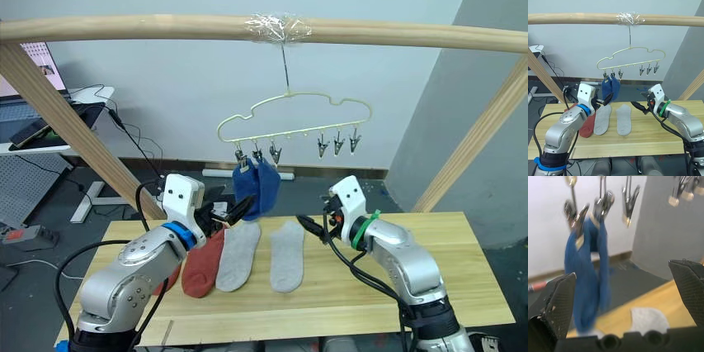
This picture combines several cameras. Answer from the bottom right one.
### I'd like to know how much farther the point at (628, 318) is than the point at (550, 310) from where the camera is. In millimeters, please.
My estimate is 257 mm.

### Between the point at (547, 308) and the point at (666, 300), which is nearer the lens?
The point at (547, 308), I think.

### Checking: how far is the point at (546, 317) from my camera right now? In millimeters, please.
Somewhere near 61 mm.

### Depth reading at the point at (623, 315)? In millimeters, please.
Somewhere near 328 mm.

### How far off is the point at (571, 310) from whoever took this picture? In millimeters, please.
Roughly 91 mm.

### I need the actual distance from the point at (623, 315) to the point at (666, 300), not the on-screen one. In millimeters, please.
That's roughly 125 mm.

